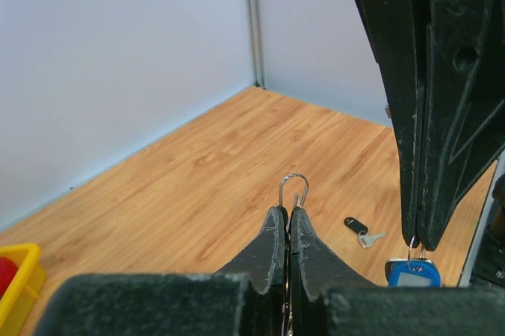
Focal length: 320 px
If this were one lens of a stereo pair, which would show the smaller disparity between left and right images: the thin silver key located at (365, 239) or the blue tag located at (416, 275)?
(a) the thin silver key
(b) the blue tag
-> a
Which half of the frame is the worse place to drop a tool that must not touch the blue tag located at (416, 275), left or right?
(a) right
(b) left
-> a
